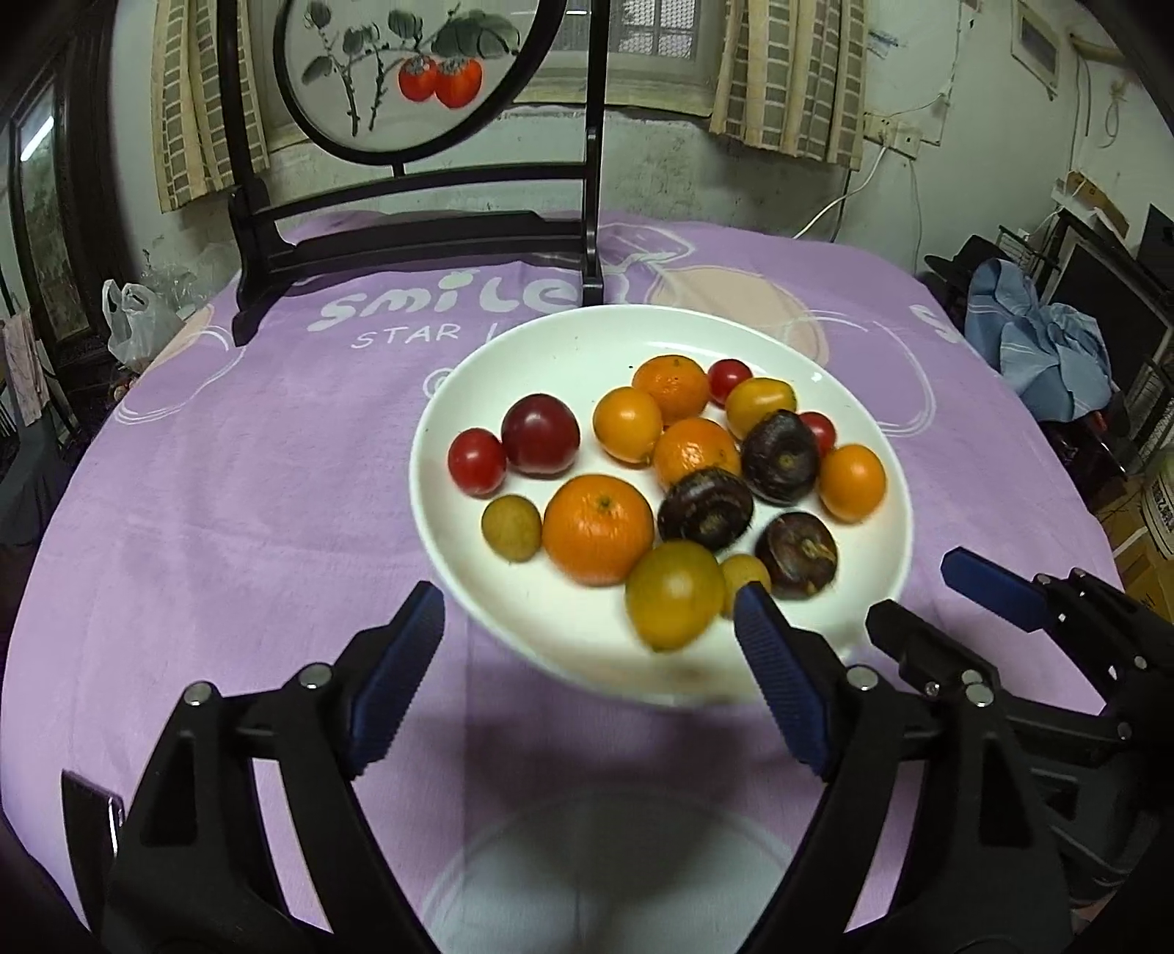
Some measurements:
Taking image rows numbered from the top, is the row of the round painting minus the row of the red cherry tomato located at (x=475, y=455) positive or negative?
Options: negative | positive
negative
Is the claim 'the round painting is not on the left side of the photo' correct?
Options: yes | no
no
